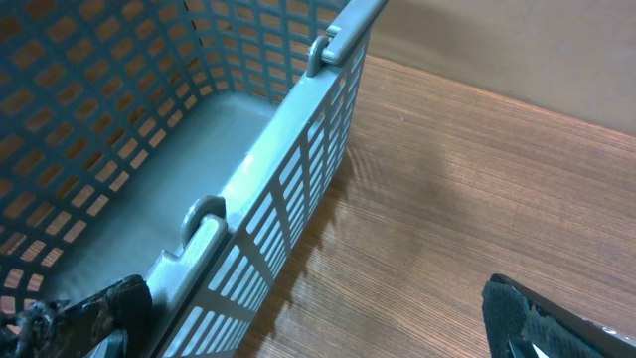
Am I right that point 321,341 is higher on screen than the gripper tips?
no
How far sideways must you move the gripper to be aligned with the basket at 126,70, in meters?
left by 0.212 meters
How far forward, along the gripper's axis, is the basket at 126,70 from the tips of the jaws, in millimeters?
297 millimeters
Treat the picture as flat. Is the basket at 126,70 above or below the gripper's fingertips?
above
